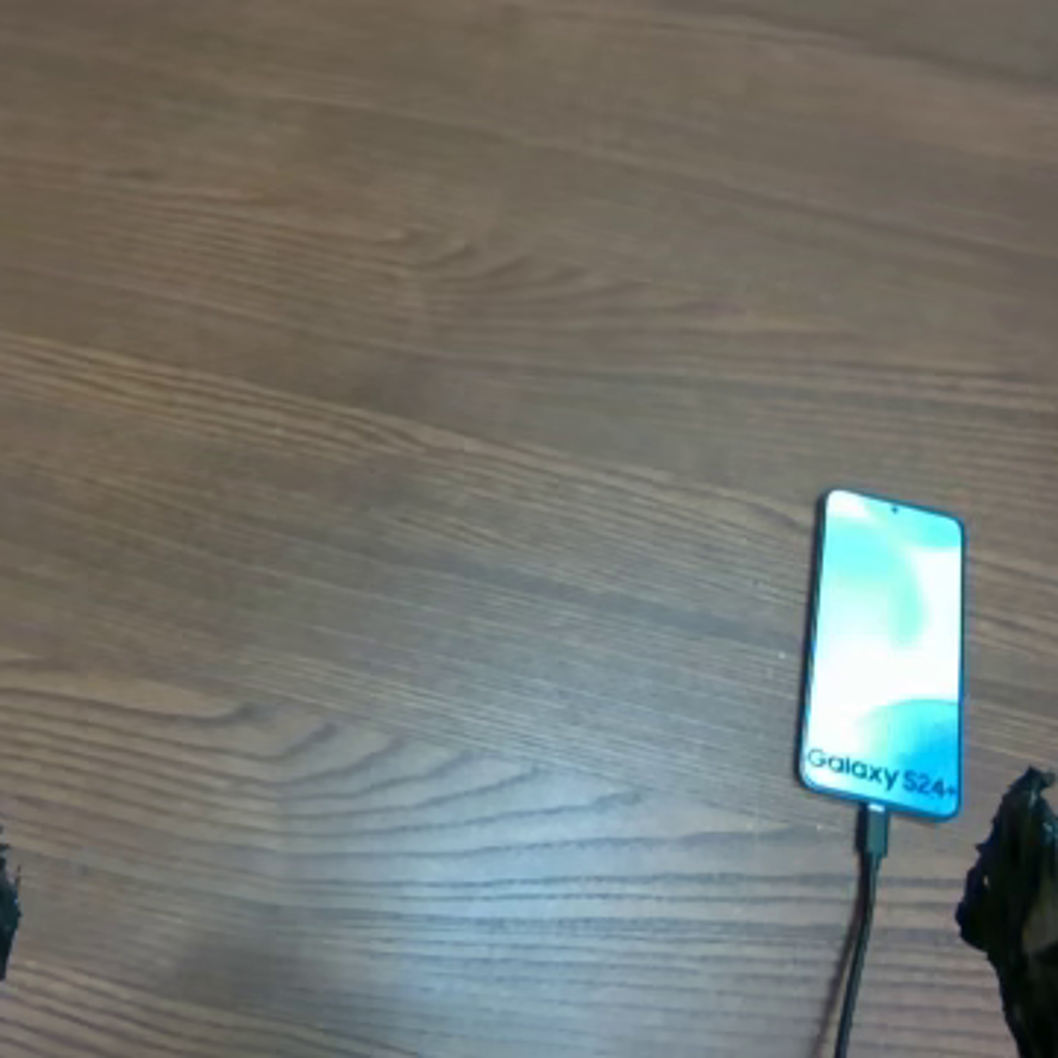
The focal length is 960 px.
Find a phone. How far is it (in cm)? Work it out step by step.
Location: (886, 671)
Edge pixels: (809, 648), (961, 659)
Apparent size = √((961 - 809)² + (659 - 648)²) = 152 px
Actual size ≈ 7.6 cm
Depth = focal length · actual size / apparent size = 960 · 7.6 / 152 = 48.0 cm
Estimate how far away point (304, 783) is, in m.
0.418
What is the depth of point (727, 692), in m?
0.453
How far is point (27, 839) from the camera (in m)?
0.398
